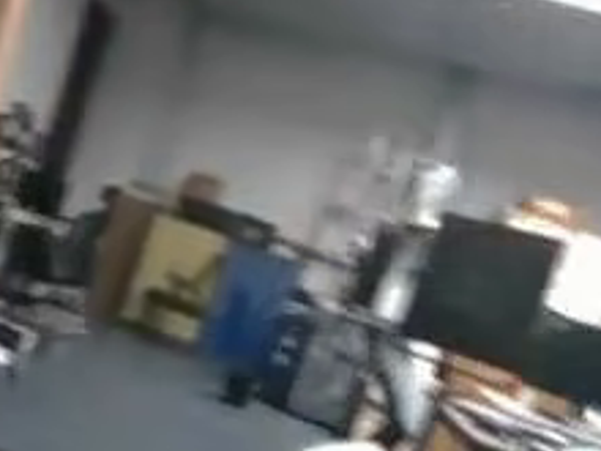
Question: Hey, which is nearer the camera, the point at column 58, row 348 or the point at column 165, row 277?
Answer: point at column 58, row 348

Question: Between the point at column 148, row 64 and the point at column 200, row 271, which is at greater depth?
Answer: point at column 148, row 64

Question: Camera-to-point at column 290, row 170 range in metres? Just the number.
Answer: 6.57

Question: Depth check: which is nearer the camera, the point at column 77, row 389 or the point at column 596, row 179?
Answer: point at column 77, row 389

